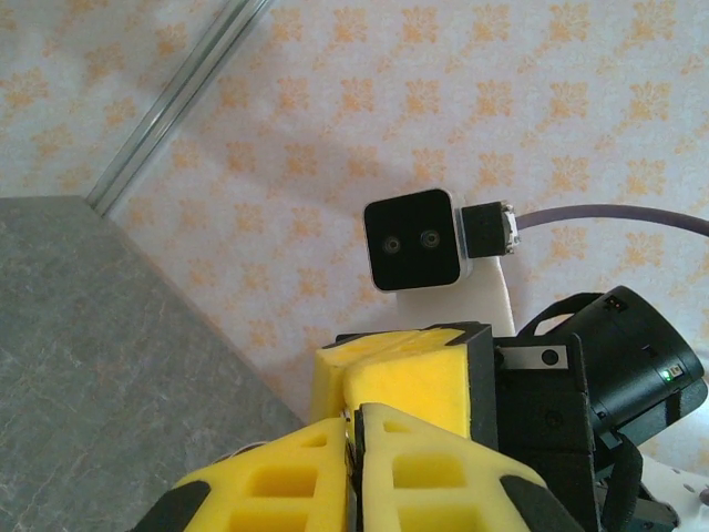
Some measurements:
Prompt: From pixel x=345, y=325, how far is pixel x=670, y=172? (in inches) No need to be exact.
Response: 19in

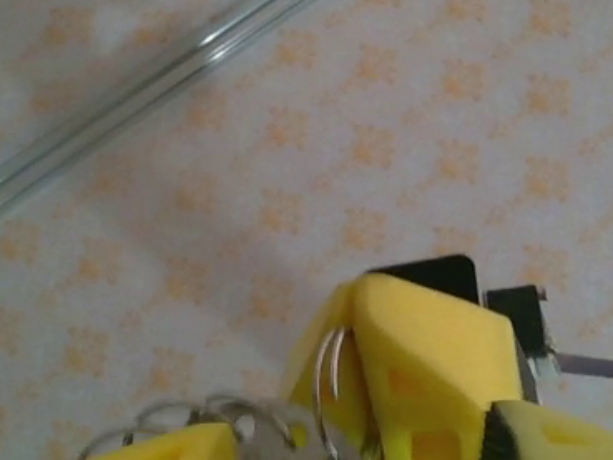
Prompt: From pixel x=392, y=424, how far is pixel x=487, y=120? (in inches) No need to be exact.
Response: 24in

